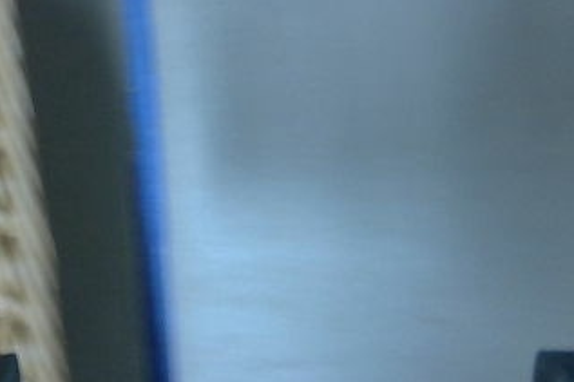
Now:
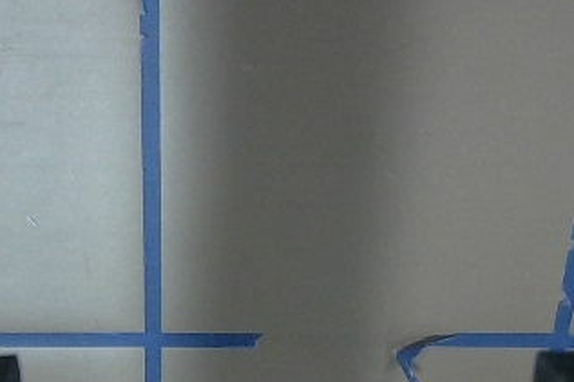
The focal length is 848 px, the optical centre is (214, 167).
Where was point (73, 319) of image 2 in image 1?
out of view
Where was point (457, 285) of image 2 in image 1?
out of view
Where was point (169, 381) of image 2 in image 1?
out of view
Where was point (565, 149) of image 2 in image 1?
out of view
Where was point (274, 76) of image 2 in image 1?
out of view
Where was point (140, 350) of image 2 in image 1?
out of view
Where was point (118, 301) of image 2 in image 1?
out of view
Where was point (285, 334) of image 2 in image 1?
out of view
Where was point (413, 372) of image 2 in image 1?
out of view
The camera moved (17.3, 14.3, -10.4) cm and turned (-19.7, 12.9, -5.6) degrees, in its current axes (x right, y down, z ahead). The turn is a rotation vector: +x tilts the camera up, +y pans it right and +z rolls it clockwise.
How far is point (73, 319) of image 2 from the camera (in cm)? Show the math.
In image 1: out of view, so can't triangulate
Estimated depth ≈ 48.7 cm
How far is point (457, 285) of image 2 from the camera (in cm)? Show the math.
In image 1: out of view, so can't triangulate
Estimated depth ≈ 48.1 cm
